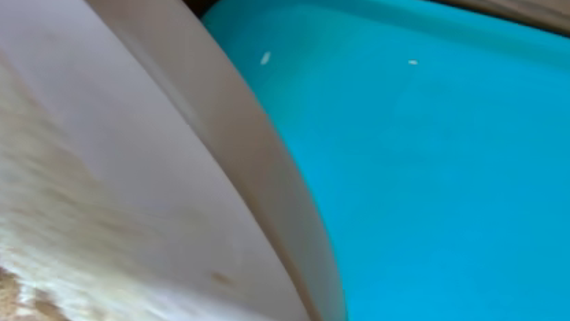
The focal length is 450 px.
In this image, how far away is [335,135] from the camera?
202 millimetres

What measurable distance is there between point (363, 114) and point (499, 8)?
0.07 meters

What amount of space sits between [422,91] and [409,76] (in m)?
0.01

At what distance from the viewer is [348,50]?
180 millimetres

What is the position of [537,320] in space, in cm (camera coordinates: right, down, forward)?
(18.7, 11.8, 30.1)

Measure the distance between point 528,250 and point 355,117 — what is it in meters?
0.15

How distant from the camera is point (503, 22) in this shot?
173 mm

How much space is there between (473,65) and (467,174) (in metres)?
0.06

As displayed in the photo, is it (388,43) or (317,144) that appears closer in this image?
(388,43)

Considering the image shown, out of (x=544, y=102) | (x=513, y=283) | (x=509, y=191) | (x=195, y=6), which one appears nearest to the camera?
(x=195, y=6)

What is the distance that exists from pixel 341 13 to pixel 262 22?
3.0 centimetres

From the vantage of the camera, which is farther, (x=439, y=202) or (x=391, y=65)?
(x=439, y=202)

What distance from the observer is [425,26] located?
0.572ft

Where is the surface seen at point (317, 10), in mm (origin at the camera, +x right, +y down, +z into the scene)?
(13, -56, 170)

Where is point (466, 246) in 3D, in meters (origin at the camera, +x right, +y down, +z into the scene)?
(0.107, 0.051, 0.250)

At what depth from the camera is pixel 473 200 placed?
9.02 inches

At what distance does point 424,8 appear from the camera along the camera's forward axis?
169mm

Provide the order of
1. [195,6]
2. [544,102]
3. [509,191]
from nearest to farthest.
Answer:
[195,6], [544,102], [509,191]

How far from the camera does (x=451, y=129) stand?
0.20 meters

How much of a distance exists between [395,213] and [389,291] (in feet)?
0.22

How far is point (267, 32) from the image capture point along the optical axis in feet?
0.57

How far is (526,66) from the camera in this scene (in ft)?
0.61

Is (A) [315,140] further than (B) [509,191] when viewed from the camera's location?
No
